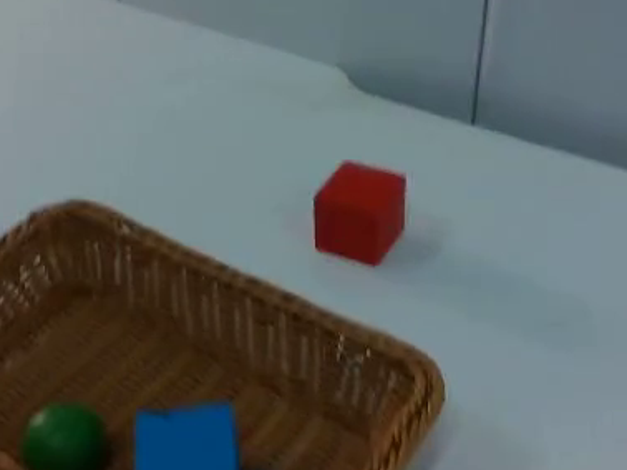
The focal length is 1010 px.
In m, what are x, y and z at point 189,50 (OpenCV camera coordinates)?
(-0.117, -0.174, 0.955)

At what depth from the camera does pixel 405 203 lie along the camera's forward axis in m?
0.76

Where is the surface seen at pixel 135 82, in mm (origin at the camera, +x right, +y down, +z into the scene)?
(-160, -138, 908)

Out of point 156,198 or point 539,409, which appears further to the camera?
point 156,198

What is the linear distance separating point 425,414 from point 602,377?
0.16m

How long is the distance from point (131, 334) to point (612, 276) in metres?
0.32

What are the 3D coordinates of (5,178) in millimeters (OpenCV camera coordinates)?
(-242, -45, 787)

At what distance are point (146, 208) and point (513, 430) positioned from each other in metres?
0.32

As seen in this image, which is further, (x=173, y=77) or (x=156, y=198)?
(x=173, y=77)

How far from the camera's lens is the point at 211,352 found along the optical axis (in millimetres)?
610

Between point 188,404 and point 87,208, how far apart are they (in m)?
0.15

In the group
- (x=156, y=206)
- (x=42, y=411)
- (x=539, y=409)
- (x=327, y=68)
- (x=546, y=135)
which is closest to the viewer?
(x=42, y=411)

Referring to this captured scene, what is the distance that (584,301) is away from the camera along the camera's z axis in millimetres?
671

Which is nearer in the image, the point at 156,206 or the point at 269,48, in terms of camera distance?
the point at 156,206

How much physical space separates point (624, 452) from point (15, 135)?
0.54 meters

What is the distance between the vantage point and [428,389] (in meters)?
0.52

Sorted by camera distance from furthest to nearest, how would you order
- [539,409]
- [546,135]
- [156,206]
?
1. [546,135]
2. [156,206]
3. [539,409]

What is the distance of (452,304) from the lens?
668mm

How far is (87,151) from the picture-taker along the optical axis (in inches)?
32.15

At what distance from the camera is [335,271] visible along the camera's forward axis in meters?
0.70

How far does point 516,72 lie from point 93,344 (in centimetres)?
42.1

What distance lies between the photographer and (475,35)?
0.84m

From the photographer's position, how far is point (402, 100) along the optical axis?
915 mm
